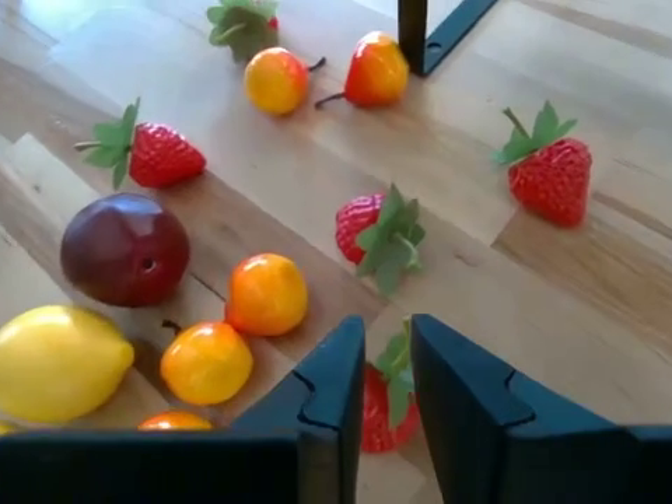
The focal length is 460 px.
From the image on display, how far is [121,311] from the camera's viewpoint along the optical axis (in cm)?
20.5

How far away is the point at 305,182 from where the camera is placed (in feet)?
0.71

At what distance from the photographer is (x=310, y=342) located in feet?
0.60

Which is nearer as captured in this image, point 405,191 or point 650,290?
point 650,290

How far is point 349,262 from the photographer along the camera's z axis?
196 millimetres

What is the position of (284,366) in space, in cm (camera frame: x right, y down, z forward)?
(-2.0, 4.5, 18.2)

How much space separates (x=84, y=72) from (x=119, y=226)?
164 millimetres

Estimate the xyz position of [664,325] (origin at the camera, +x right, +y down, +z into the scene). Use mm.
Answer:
(122, 27, 162)

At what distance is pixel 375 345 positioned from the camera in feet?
0.59

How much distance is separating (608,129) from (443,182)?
0.261 ft

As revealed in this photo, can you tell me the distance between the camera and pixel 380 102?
22.1 cm

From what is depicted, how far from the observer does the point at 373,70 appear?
21.1 centimetres

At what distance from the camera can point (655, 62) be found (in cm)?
21.2

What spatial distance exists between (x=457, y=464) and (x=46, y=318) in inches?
6.24

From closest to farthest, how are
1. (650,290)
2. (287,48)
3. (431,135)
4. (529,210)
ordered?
(650,290)
(529,210)
(431,135)
(287,48)

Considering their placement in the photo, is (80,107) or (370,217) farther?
(80,107)

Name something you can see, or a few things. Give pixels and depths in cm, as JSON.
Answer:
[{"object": "yellow lemon", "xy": [49, 363], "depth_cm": 16.2}, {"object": "strawberry", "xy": [382, 406], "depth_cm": 14.4}, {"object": "dark-red plum", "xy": [123, 251], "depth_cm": 17.3}]

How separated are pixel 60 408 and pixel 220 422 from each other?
0.06 metres
